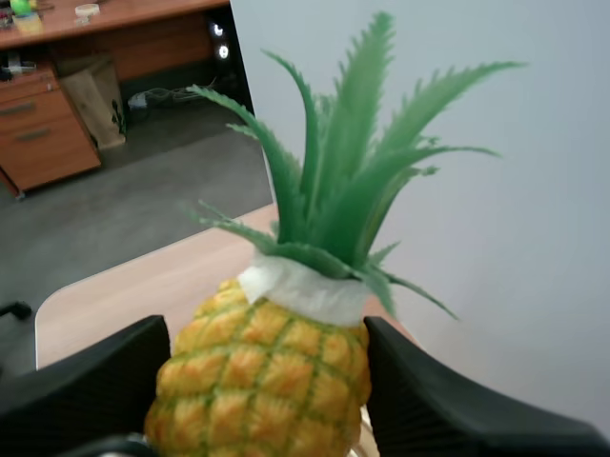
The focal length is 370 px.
is the spot at pixel (45, 166) nearer to camera compared to the spot at pixel (593, 62)
a: No b: Yes
a
whether the spot at pixel (91, 425) is farther from the viewer than the spot at pixel (126, 173)
a: No b: Yes
a
Find the distance between the spot at pixel (27, 259) and the camera.
a: 5.3 feet b: 2.1 feet c: 3.4 feet
a
What's the distance to the spot at pixel (147, 99) from the camera position?
a: 13.9 feet b: 8.5 feet
b
What's the camera's distance to the spot at pixel (18, 173)?
a: 2.1 feet b: 3.6 feet c: 1.3 feet d: 6.1 feet
d
In the actual world, the spot at pixel (45, 166) is how far from the spot at pixel (91, 425)?
a: 2.4 feet b: 1.3 feet c: 7.5 feet d: 4.2 feet
c
